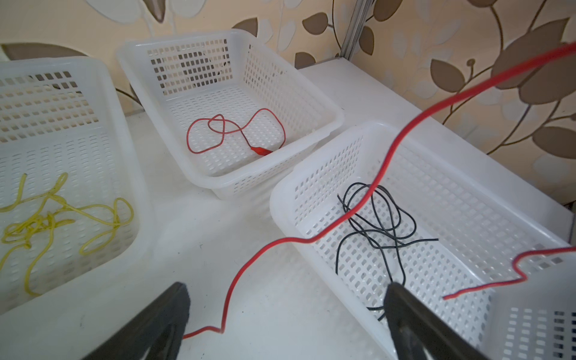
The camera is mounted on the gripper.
The fingertips would come level with the separate red lead at (x=235, y=127) after a forward move of 360 mm.
The lateral correction needed for the separate red lead at (x=235, y=127) is to the left.
